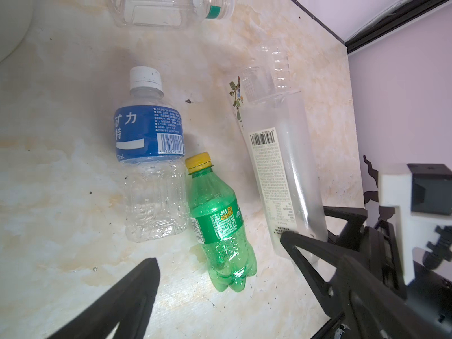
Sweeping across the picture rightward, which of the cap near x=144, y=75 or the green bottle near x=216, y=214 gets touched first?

the cap

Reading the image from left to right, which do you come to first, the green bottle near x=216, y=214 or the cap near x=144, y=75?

the cap

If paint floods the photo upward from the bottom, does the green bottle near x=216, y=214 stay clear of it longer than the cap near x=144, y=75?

no

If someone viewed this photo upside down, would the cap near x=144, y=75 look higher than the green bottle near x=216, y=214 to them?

no

